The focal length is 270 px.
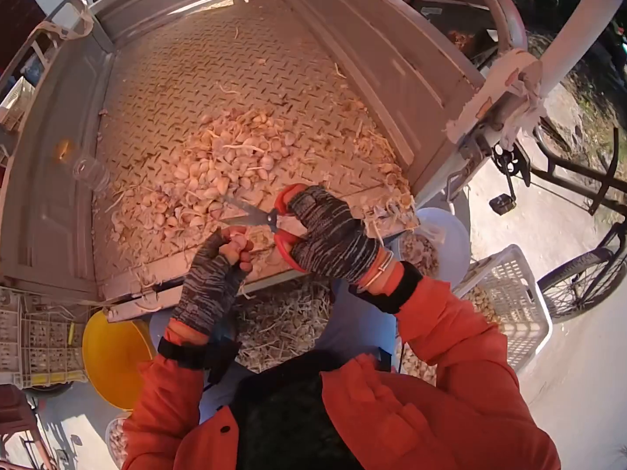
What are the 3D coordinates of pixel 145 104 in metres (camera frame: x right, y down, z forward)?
(-0.482, -0.387, 0.601)

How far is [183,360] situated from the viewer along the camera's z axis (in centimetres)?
29.3

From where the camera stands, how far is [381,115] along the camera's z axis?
519mm

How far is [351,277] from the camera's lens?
0.311 metres

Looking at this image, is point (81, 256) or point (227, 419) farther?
point (81, 256)

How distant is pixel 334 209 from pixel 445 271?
750 millimetres

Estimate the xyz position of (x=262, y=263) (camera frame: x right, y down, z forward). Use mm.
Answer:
(-93, 53, 487)

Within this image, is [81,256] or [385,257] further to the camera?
[81,256]

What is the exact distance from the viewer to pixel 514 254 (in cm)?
69.3

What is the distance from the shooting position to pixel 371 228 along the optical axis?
50.0cm

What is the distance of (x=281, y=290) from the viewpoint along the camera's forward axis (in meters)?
0.869

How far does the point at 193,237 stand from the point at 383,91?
0.495 m

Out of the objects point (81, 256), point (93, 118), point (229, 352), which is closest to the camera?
point (229, 352)

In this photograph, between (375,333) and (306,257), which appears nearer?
(306,257)

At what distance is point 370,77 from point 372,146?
0.177m

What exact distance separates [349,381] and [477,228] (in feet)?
3.380

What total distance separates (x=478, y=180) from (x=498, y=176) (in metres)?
0.229

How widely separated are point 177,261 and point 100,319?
0.484 metres

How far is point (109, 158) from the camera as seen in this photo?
55.4 cm

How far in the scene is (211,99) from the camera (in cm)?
58.4

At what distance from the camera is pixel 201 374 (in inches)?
12.16

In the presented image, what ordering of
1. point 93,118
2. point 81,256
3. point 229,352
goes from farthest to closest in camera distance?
point 93,118, point 81,256, point 229,352

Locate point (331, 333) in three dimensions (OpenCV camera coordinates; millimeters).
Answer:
(39, 198, 519)
